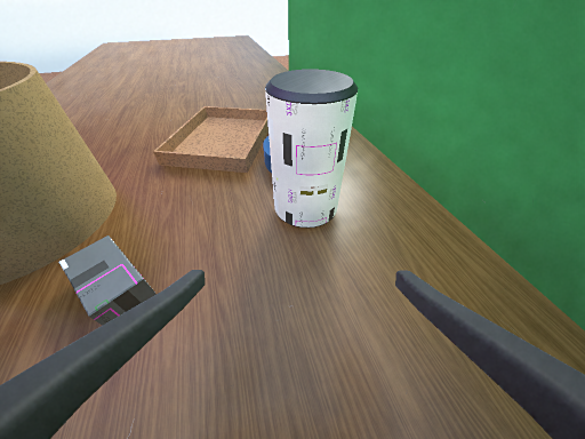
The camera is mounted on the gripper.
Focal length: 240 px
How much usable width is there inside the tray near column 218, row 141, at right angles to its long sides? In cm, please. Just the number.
12
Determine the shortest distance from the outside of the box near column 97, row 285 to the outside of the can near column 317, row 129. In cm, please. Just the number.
12
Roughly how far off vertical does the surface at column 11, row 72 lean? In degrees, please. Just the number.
0
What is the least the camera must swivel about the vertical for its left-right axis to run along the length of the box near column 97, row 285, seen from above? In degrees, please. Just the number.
41
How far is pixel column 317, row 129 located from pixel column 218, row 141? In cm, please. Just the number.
24
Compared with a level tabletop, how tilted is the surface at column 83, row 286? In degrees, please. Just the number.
0
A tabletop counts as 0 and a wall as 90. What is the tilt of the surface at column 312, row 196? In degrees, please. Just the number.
90
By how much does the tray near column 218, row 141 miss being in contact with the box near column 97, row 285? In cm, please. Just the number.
14
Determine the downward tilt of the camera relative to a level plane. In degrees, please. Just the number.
45
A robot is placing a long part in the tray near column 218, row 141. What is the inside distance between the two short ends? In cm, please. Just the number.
15
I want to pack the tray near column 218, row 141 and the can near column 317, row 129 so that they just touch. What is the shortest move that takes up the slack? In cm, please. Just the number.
6
